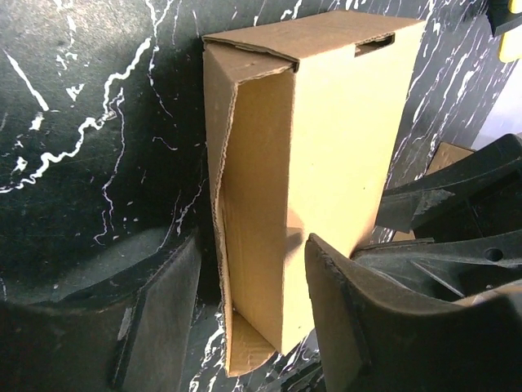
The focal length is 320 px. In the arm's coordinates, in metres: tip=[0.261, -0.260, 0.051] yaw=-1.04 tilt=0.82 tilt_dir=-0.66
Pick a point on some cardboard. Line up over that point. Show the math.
Cardboard: pixel (305, 94)
Where the gripper would land: (205, 207)
Offset right in the image ~ 0.007 m
Offset up in the image ~ 0.070 m
Image right, in the arm's axes = (cos(yaw), sin(yaw)) = (cos(-1.04), sin(-1.04)) = (0.506, -0.862)
Image up, in the arm's axes = (-sin(yaw), cos(yaw)) = (0.862, 0.506)
Move = offset right * image right + offset up * image up = 0.007 * (0.506, -0.862) + 0.070 * (0.862, 0.506) = (0.064, 0.029) m
New position = tip + move = (0.261, -0.260) + (0.064, 0.029) = (0.325, -0.231) m
Length of the move = sqrt(0.064**2 + 0.029**2) = 0.070 m
Already lined up (within 0.02 m)? 0.070 >= 0.02, so no
